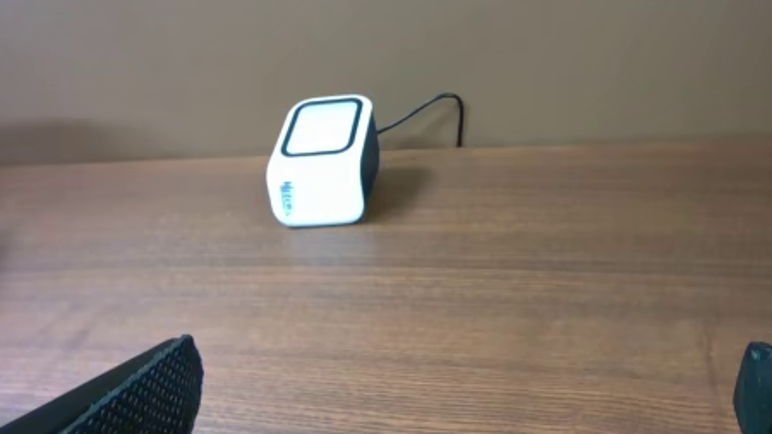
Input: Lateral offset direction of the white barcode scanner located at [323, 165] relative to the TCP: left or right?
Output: left
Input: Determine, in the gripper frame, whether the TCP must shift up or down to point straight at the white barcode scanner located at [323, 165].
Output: down
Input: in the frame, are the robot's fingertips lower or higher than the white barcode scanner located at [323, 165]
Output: lower
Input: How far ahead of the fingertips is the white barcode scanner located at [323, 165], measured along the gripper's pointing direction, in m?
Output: 0.377
